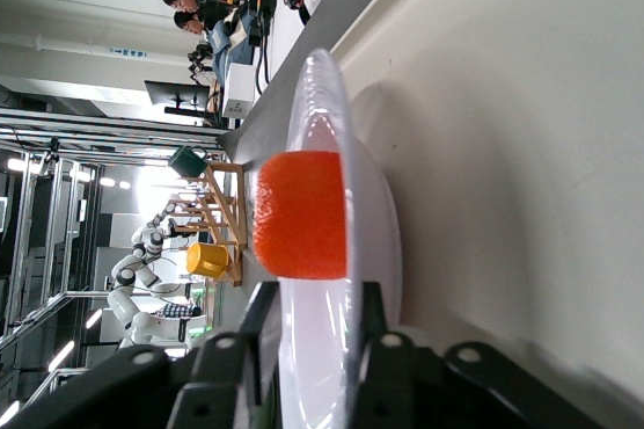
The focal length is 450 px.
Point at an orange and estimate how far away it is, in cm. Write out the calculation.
Pixel: (298, 217)
Opposite edges: (299, 151), (299, 277)
Span in the image = 277 - 151 = 126 px
Actual span ~ 5.4 cm
Distance from the camera = focal length * actual span / span in the image = 450 * 5.4 / 126 = 19.3 cm
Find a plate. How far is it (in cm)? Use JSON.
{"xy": [321, 310], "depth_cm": 27.7}
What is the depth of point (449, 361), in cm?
10.9
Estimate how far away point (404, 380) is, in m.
0.096
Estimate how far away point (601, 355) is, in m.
0.102
